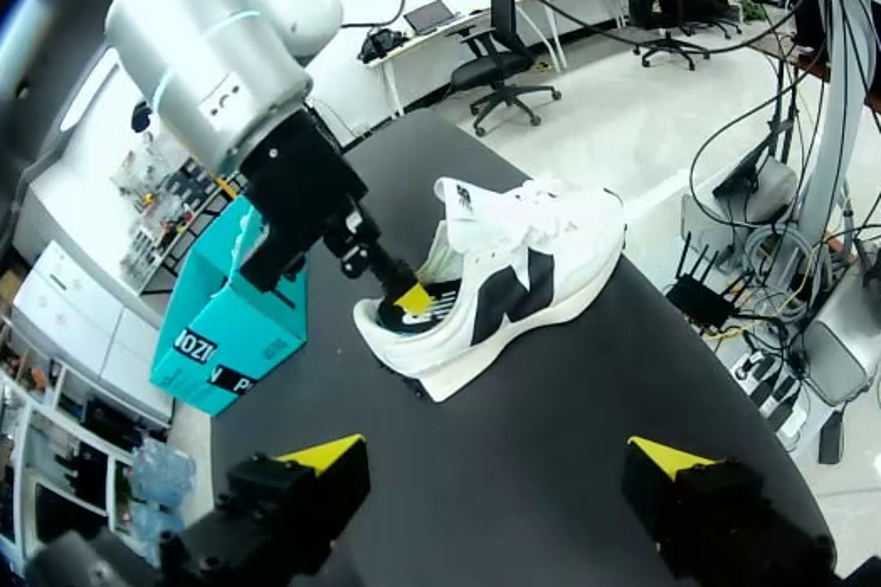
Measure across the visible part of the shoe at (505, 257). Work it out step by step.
True span ≈ 23.1 cm
Edges: (422, 384), (552, 187)
Apparent span = √((552 - 422)² + (384 - 187)²) = 236 px
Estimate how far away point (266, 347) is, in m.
0.450
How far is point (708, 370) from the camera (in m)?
0.268
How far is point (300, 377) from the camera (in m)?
0.451
